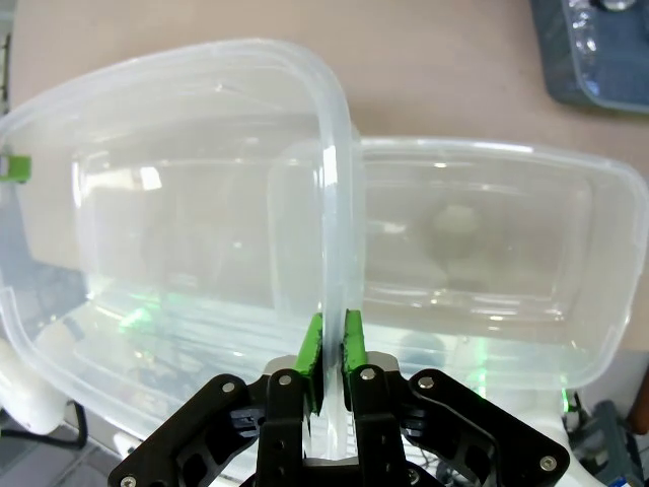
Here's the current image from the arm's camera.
**Out of the point at column 496, row 175 and the point at column 71, row 472, which one is the farther away?**
The point at column 71, row 472

**Range to the point at column 517, row 98 (cm)?**
~30.6 cm

**How far is the point at column 623, row 294 from me, looking through this camera (cm)?**
~31.8 cm

